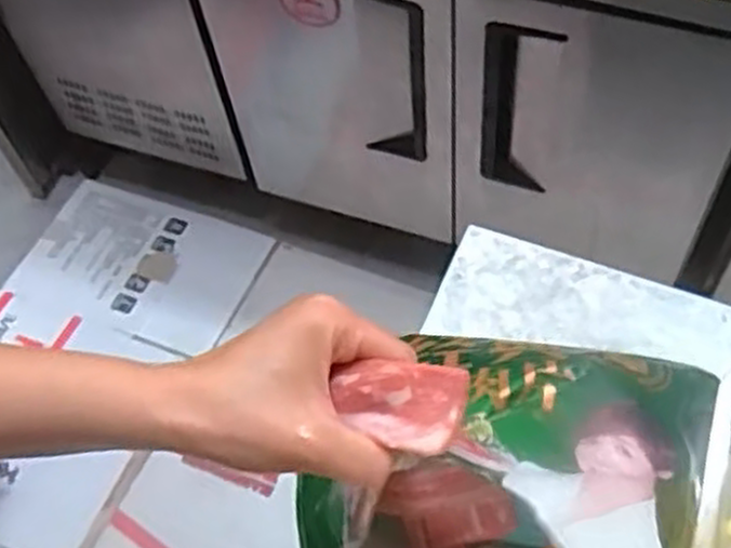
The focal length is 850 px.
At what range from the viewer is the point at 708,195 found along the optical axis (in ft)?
3.820

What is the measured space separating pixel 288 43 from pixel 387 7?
7.74 inches

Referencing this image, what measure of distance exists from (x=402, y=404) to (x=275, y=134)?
41.49 inches

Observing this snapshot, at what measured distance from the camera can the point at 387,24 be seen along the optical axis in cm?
107.9

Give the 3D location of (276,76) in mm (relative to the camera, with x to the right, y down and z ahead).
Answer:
(-127, -294, 1267)

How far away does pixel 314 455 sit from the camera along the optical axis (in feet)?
1.202

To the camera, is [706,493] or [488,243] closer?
[706,493]

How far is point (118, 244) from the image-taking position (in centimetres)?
162.6

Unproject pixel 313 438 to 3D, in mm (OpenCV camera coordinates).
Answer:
(-20, 68, 366)

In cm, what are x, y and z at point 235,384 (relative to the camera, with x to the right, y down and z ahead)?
(-5.4, 4.6, 37.5)

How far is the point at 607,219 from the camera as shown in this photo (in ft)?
4.117

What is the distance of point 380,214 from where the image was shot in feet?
4.678

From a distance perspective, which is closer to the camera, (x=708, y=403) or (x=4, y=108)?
(x=708, y=403)

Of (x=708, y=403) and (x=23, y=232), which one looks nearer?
(x=708, y=403)

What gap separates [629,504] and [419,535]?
0.182m

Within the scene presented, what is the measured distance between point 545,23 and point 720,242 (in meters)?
0.446

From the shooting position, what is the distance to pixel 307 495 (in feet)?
1.716

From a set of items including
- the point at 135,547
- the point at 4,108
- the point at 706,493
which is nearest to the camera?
the point at 706,493

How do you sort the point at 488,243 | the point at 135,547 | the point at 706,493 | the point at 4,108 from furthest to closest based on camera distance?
the point at 4,108 > the point at 135,547 > the point at 488,243 > the point at 706,493

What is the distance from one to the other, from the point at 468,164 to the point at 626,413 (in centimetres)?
78.9

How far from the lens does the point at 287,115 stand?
1328mm

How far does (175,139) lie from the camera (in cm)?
148.0

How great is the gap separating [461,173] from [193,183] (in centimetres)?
61.7
